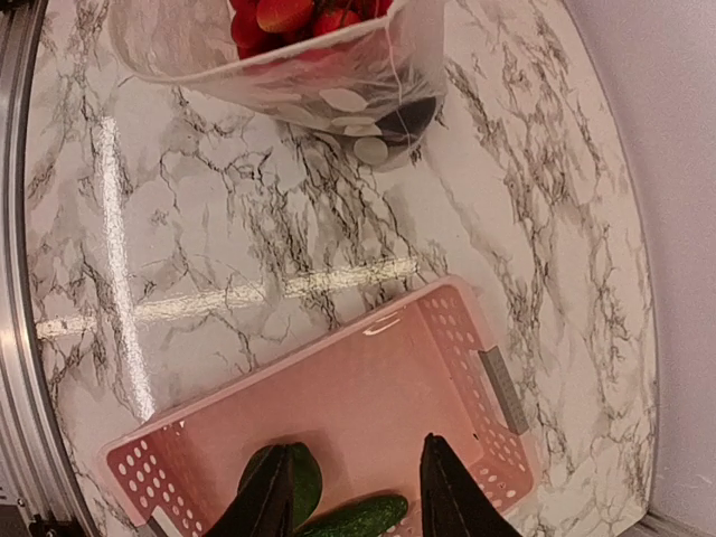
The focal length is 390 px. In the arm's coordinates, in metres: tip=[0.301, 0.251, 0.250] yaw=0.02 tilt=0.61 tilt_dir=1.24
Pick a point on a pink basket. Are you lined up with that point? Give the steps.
Pink basket: pixel (414, 369)
Going straight down, the gripper lands at: (286, 357)
Error right in the image ≈ 0.113 m
Error up in the image ≈ -0.014 m
Image right, in the arm's axes = (cos(yaw), sin(yaw)) = (cos(0.02), sin(0.02)) = (1.000, 0.020)
Image up, in the arm's axes = (-sin(yaw), cos(yaw)) = (-0.020, 1.000)
Move = error right × image right + error up × image up = 0.113 × (1.000, 0.020) + (-0.014) × (-0.020, 1.000) = (0.113, -0.012) m
Goal = tip + move = (0.301, 0.251) + (0.113, -0.012) = (0.414, 0.239) m
Length of the move = √(0.113² + (-0.012)²) = 0.114 m
Lined up (within 0.02 m)? 0.114 ≥ 0.02, so no
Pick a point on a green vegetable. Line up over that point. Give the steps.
Green vegetable: pixel (307, 470)
Going straight down, the gripper lands at: (286, 357)
Error right in the image ≈ 0.010 m
Error up in the image ≈ -0.085 m
Image right, in the arm's axes = (cos(yaw), sin(yaw)) = (cos(0.02), sin(0.02)) = (1.000, 0.020)
Image up, in the arm's axes = (-sin(yaw), cos(yaw)) = (-0.020, 1.000)
Move = error right × image right + error up × image up = 0.010 × (1.000, 0.020) + (-0.085) × (-0.020, 1.000) = (0.012, -0.085) m
Goal = tip + move = (0.301, 0.251) + (0.012, -0.085) = (0.313, 0.166) m
Length of the move = √(0.012² + (-0.085)²) = 0.086 m
Already lined up (within 0.02 m)? 0.086 ≥ 0.02, so no
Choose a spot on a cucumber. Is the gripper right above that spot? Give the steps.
Cucumber: pixel (369, 517)
Going straight down, the gripper lands at: (286, 357)
Error right in the image ≈ 0.064 m
Error up in the image ≈ -0.143 m
Image right, in the arm's axes = (cos(yaw), sin(yaw)) = (cos(0.02), sin(0.02)) = (1.000, 0.020)
Image up, in the arm's axes = (-sin(yaw), cos(yaw)) = (-0.020, 1.000)
Move = error right × image right + error up × image up = 0.064 × (1.000, 0.020) + (-0.143) × (-0.020, 1.000) = (0.067, -0.142) m
Goal = tip + move = (0.301, 0.251) + (0.067, -0.142) = (0.368, 0.109) m
Length of the move = √(0.067² + (-0.142)²) = 0.157 m
Lined up (within 0.02 m)? 0.157 ≥ 0.02, so no
